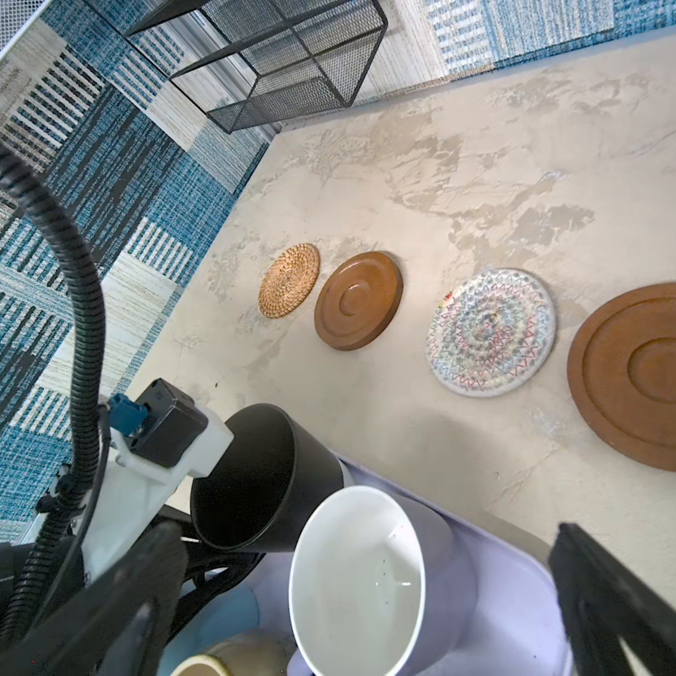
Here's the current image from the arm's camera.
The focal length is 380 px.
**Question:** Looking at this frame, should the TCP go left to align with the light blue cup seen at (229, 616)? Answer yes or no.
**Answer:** Yes.

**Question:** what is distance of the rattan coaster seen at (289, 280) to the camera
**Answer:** 50.7cm.

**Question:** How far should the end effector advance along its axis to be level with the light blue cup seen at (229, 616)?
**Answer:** 11.2cm.

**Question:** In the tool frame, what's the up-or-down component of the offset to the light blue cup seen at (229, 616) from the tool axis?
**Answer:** 23.1cm down.

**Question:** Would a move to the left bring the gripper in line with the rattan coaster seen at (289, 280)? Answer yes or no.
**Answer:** Yes.

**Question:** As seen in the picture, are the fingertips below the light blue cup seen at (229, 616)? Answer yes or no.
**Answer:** No.

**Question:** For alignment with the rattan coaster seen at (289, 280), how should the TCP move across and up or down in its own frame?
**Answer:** 9.7cm left, 8.2cm down.

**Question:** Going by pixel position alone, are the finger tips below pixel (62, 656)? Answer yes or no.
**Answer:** No.

